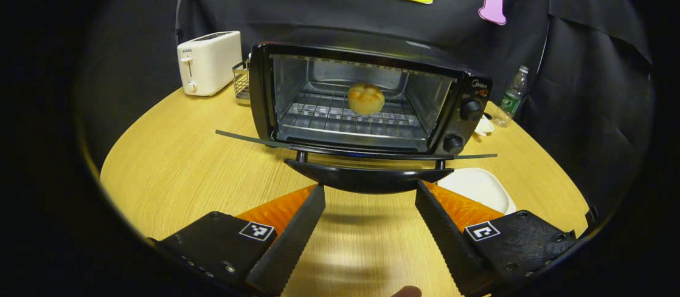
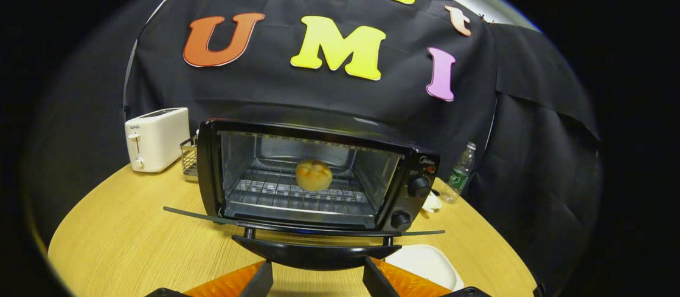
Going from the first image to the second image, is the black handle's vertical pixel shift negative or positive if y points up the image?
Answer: Negative
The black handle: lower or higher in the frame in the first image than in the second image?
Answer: Higher
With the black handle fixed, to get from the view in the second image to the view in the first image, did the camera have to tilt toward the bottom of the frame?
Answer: Yes
